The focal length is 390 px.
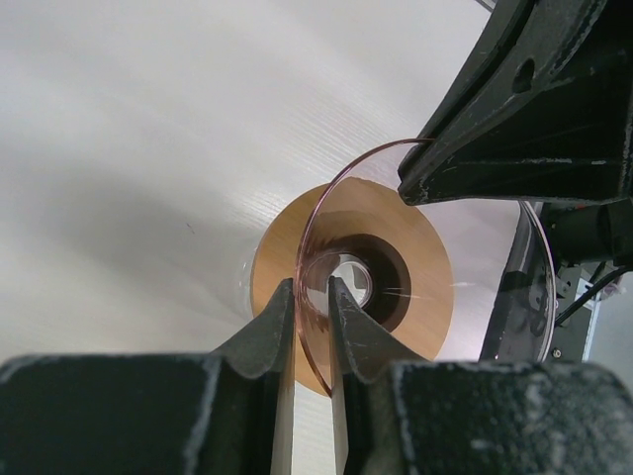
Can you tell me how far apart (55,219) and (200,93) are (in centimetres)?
15.6

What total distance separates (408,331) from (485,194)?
91 mm

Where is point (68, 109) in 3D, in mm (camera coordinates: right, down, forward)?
(-198, -104, 302)

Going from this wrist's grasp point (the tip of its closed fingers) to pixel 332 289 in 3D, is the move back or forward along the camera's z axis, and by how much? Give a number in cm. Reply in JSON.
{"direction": "back", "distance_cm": 1.9}

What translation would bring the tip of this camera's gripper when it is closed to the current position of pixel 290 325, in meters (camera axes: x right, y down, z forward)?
(-0.006, 0.004, -0.048)

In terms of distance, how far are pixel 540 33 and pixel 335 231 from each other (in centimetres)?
12.6

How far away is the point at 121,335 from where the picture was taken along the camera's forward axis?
0.292 metres

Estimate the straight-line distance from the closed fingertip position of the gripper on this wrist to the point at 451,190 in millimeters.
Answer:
68

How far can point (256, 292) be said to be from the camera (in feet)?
0.623

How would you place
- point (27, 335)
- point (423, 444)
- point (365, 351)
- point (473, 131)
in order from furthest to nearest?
point (27, 335), point (473, 131), point (365, 351), point (423, 444)

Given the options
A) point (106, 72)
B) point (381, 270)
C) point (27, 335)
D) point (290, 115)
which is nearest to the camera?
point (381, 270)

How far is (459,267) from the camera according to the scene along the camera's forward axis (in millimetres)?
217

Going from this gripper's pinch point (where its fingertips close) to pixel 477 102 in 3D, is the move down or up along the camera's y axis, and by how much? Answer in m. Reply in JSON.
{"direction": "up", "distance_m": 0.061}

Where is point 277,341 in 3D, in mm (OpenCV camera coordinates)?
(-10, 23, 87)

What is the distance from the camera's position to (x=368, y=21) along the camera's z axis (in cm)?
41.4

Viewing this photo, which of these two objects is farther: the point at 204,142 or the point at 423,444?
the point at 204,142

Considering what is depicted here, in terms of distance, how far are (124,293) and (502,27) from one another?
0.967 ft

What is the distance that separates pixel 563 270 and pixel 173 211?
421 millimetres

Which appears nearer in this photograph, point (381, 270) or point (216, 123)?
point (381, 270)

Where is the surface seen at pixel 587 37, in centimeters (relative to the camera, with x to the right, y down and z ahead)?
(6.3, -4.8, 8.9)

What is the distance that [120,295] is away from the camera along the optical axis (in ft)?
0.970

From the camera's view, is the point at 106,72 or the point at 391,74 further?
the point at 391,74

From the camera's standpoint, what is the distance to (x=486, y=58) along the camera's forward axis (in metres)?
0.119

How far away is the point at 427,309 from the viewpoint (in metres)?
0.215

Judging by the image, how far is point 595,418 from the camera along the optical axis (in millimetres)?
32

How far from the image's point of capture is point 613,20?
0.289ft

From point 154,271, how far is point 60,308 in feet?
0.226
